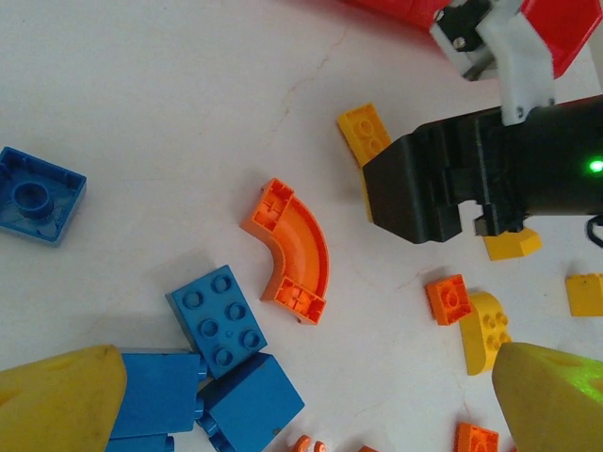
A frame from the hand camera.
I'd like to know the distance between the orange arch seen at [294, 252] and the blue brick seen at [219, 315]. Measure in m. Close to 0.061 m.
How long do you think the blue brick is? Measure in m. About 0.048 m.
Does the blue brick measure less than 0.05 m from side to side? yes
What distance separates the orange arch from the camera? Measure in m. It's about 0.224 m away.
